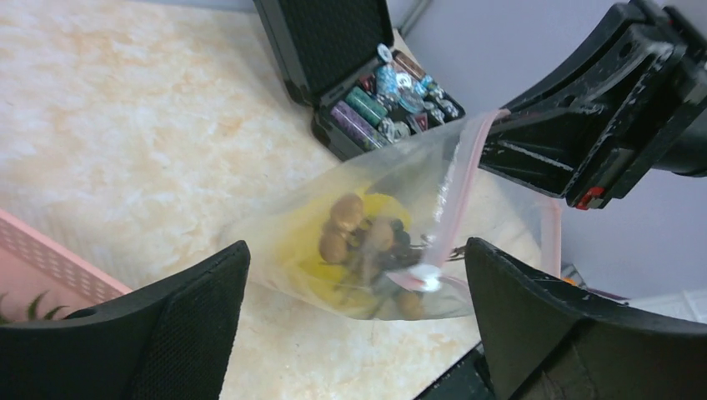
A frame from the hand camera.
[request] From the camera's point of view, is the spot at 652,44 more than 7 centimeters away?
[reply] Yep
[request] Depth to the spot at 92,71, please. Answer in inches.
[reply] 18.4 inches
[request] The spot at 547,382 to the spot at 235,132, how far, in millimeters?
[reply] 521 millimeters
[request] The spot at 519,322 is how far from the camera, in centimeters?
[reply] 9.8 centimeters
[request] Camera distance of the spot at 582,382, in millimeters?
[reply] 71 millimeters
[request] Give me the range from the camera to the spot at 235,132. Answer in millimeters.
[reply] 531 millimeters
